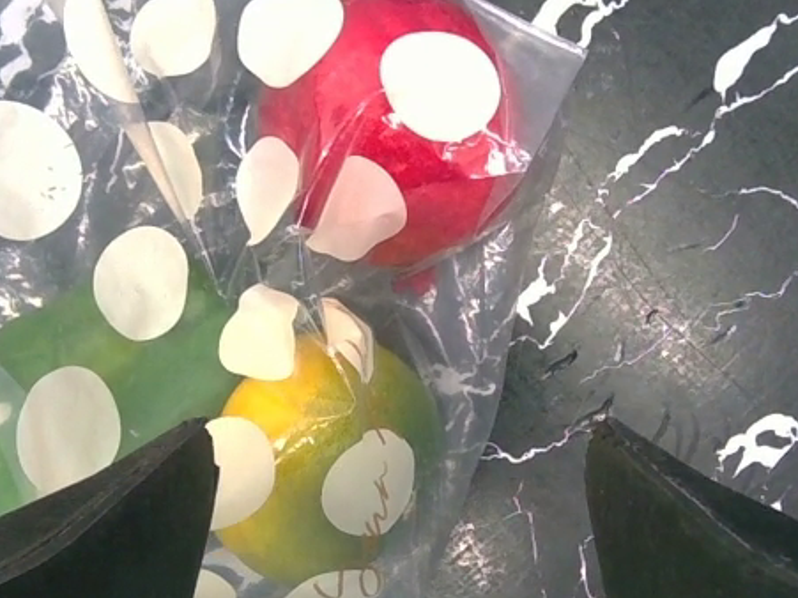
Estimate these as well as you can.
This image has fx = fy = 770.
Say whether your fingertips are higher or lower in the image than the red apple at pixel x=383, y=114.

lower

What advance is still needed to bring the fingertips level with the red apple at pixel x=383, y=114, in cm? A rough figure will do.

7

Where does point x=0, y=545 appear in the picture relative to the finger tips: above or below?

below

